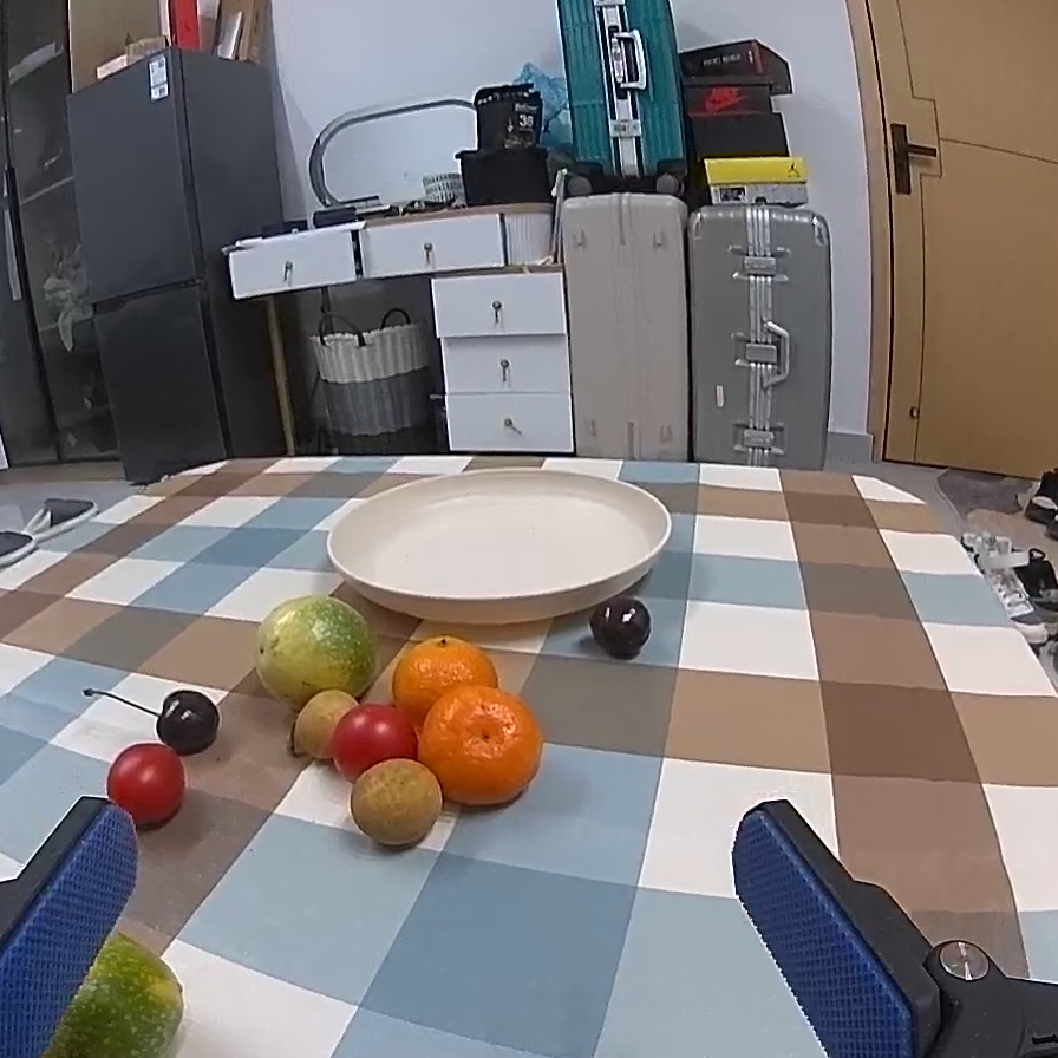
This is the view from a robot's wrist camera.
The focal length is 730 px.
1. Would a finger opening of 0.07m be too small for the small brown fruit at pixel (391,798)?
no
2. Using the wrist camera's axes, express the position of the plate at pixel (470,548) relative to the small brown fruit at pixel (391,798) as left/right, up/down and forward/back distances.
right: 0.035m, then up: 0.095m, then forward: 0.222m
